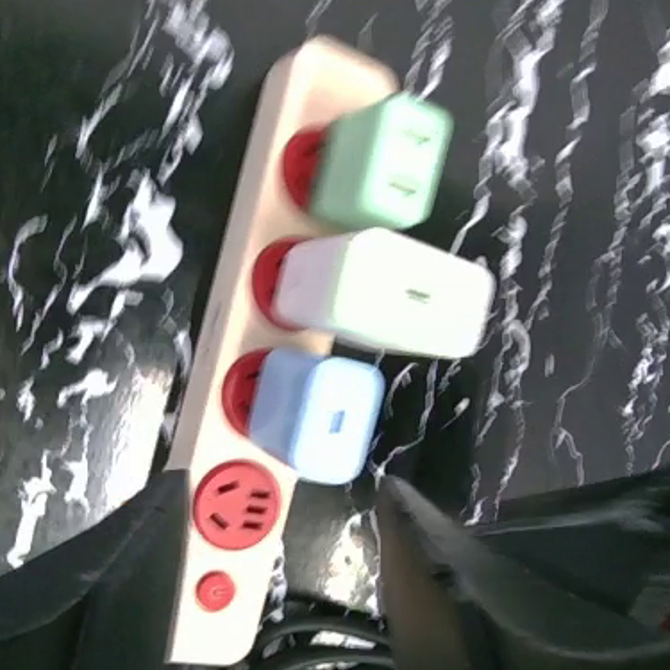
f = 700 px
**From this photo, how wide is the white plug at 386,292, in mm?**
40

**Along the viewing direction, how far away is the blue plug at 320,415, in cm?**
23.5

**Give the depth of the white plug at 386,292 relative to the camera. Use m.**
0.222

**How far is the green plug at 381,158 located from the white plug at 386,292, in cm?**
4.6

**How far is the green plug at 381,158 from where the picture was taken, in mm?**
229

